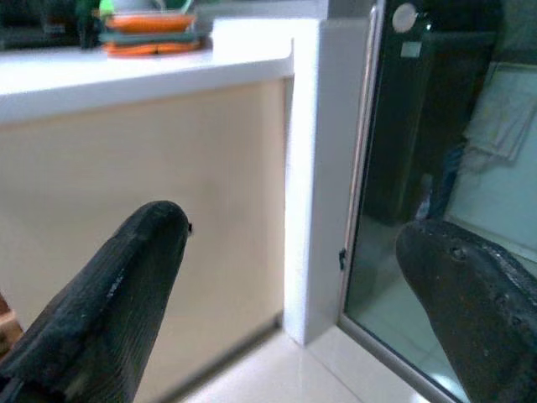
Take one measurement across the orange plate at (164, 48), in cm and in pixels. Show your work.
Actual size ≈ 18.6 cm
Endpoints: (107, 50), (198, 48)
Size in pixels = √((198 - 107)² + (50 - 48)²) = 91 px
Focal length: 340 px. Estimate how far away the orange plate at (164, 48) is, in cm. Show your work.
Depth = focal length · actual size / size in pixels = 340 · 18.6 / 91 = 69.5 cm
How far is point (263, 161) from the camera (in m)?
0.655
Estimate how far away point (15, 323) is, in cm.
52.5
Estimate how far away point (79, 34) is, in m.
0.965
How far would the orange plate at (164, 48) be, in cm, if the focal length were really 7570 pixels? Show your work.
Depth = focal length · actual size / size in pixels = 7570 · 18.6 / 91 = 1547.3 cm
